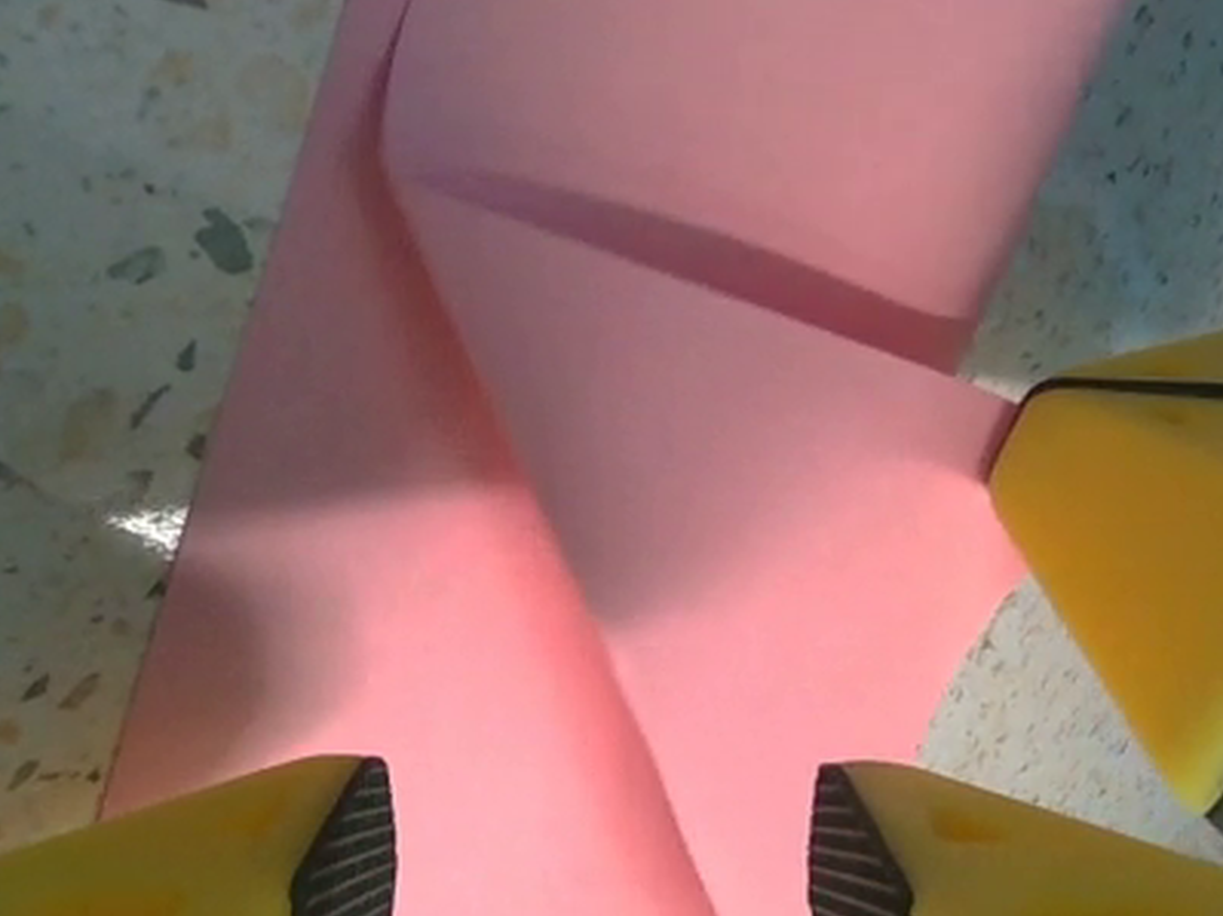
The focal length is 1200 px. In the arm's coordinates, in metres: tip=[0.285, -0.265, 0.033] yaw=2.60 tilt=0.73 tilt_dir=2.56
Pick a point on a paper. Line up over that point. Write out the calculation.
Paper: at (596, 522)
Where the gripper would land: (435, 663)
Gap right in the image ≈ 0.018 m
Gap up in the image ≈ 0.009 m
Image right, in the arm's axes = (cos(yaw), sin(yaw)) = (cos(2.60), sin(2.60)) = (-0.857, 0.516)
Image up, in the arm's axes = (-sin(yaw), cos(yaw)) = (-0.516, -0.857)
Move = gap right · image right + gap up · image up = 0.018 · (-0.857, 0.516) + 0.009 · (-0.516, -0.857) = (-0.020, 0.002) m
New position = tip + move = (0.285, -0.265) + (-0.020, 0.002) = (0.265, -0.263) m
Length of the move = √((-0.020)² + 0.002²) = 0.02010 m
Lined up before moving (within 0.02 m)? 0.02010 ≥ 0.02, so no
